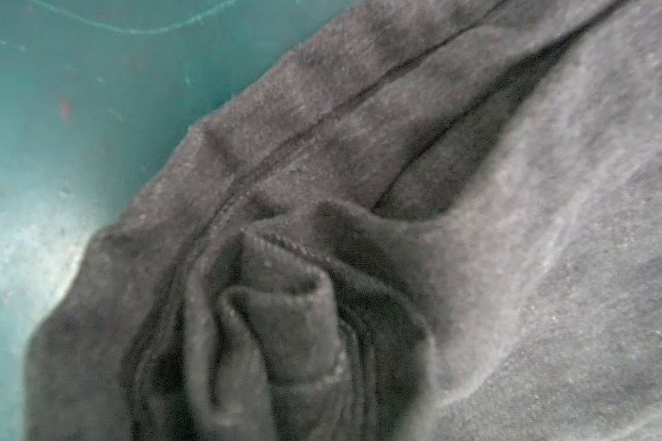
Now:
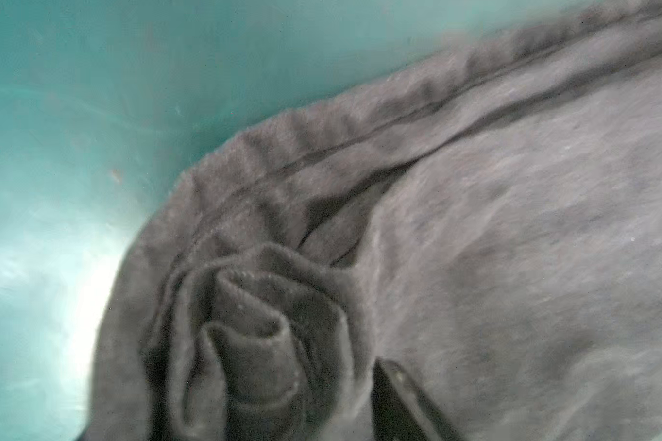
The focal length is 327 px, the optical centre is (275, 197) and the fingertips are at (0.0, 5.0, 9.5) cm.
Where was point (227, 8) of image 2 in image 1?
out of view
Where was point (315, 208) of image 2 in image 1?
[417, 136]
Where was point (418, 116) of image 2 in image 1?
out of view
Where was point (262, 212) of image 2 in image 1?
[330, 154]
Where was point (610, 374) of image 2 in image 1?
out of view
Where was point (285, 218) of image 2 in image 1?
[370, 157]
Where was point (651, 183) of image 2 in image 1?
out of view
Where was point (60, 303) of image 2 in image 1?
out of view
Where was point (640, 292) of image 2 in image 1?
out of view
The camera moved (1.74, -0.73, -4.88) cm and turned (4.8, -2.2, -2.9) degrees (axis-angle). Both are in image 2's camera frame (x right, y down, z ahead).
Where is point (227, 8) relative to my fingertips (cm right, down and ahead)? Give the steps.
Match in image 1: out of view, so can't triangulate
Depth by eye ~ 12.6 cm
Right of the camera ~ -1.9 cm
Down from the camera ~ -6.9 cm
Offset = (right, down, depth) - fingertips = (-1.9, -6.9, 12.6) - (0.0, 5.0, 9.5) = (-1.9, -11.9, 3.1) cm
Would the fingertips close on that exact spot? no
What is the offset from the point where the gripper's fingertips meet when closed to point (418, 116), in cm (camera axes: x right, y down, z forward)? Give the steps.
Match in image 1: out of view, so can't triangulate
Depth by eye ~ 13.6 cm
Right of the camera ~ 6.0 cm
Down from the camera ~ -3.2 cm
Offset = (right, down, depth) - fingertips = (6.0, -3.2, 13.6) - (0.0, 5.0, 9.5) = (6.0, -8.2, 4.1) cm
Would the fingertips close on that exact spot? no
